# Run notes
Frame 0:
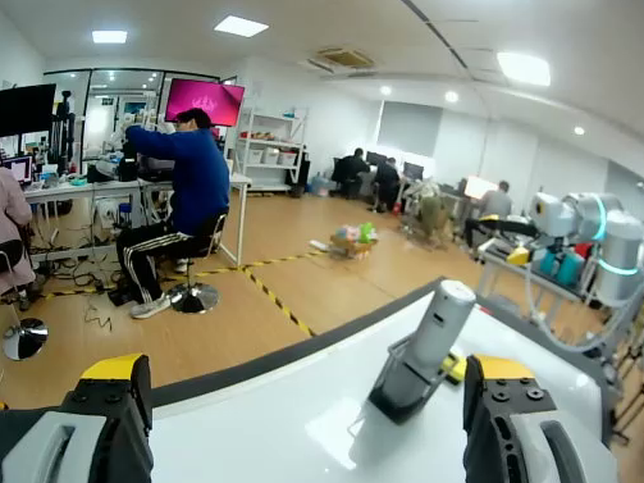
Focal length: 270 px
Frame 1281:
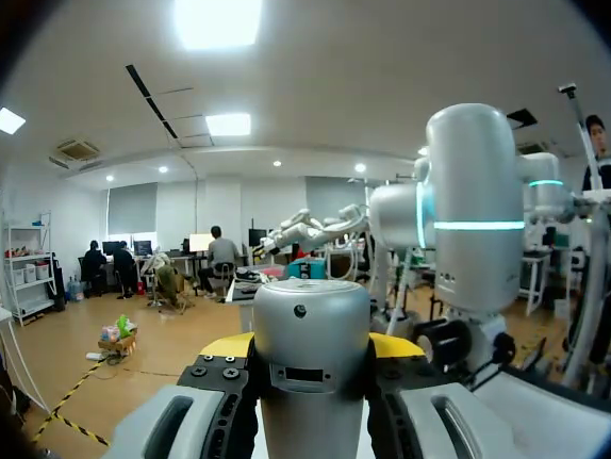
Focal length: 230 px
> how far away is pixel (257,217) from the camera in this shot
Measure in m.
4.57
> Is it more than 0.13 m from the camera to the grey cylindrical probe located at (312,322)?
No
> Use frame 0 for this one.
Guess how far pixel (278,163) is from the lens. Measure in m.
4.76
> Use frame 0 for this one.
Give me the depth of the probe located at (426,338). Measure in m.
0.27
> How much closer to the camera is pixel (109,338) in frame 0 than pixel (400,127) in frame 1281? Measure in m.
1.84
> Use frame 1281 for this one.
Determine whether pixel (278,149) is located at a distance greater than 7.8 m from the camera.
No
